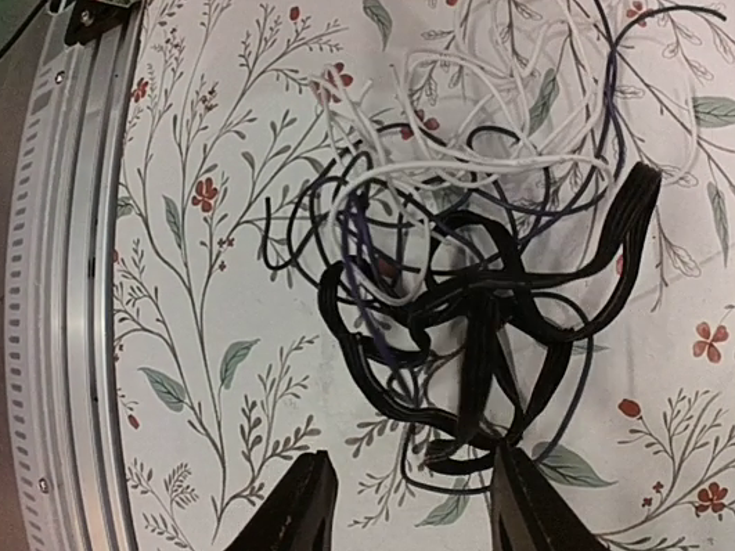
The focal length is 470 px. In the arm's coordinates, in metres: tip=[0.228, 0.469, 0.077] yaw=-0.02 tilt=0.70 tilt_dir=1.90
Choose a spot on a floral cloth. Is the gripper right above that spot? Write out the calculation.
Floral cloth: pixel (701, 453)
Going straight down, the gripper lands at: (456, 421)
Gap right in the picture ≈ 0.085 m
Gap up in the picture ≈ -0.019 m
Picture right, in the arm's axes = (cos(yaw), sin(yaw)) = (cos(-0.02), sin(-0.02)) = (1.000, -0.020)
Picture up, in the arm's axes = (-sin(yaw), cos(yaw)) = (0.020, 1.000)
Move = gap right * picture right + gap up * picture up = 0.085 * (1.000, -0.020) + (-0.019) * (0.020, 1.000) = (0.085, -0.021) m
Goal = tip + move = (0.228, 0.469) + (0.085, -0.021) = (0.313, 0.448) m
Distance to move = sqrt(0.085^2 + (-0.021)^2) = 0.088 m
Lined up (within 0.02 m)? 0.088 >= 0.02, so no
